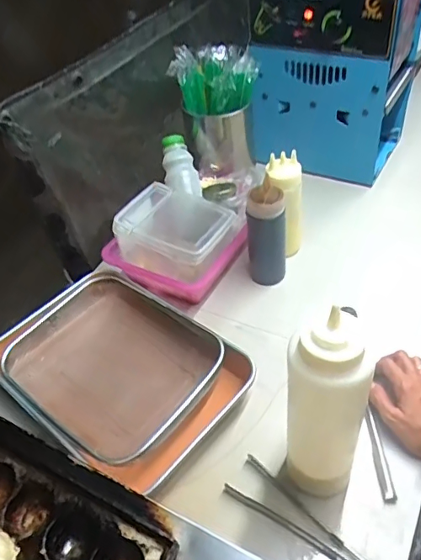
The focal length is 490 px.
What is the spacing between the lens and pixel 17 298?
6.850ft

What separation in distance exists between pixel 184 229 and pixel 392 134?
551mm

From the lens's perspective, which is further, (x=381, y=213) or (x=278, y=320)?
(x=381, y=213)

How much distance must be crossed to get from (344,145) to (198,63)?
338mm

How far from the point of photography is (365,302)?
191.9 centimetres

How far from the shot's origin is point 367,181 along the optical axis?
43.59 inches

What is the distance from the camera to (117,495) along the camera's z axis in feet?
1.32

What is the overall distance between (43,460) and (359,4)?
0.78 m

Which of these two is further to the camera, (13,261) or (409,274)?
(13,261)

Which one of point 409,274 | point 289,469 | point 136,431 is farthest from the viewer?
point 409,274

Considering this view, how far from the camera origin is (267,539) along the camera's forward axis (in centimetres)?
54.1

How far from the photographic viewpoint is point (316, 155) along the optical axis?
103.6cm

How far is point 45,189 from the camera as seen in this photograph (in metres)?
0.76

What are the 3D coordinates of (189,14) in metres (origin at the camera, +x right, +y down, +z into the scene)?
(-0.037, -0.479, 0.897)

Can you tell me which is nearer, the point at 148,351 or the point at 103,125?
the point at 148,351

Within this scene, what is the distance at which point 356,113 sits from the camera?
0.90m

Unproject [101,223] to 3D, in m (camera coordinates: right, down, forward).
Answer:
(-0.193, -0.101, 0.883)

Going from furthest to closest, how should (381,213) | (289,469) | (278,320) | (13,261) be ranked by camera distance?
1. (13,261)
2. (381,213)
3. (278,320)
4. (289,469)

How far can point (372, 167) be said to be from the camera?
42.24 inches

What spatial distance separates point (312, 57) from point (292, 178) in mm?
264

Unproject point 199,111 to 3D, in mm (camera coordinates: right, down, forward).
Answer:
(-18, -295, 866)

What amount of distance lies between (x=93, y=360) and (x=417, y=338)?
5.359 ft

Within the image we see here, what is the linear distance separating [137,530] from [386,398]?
357mm
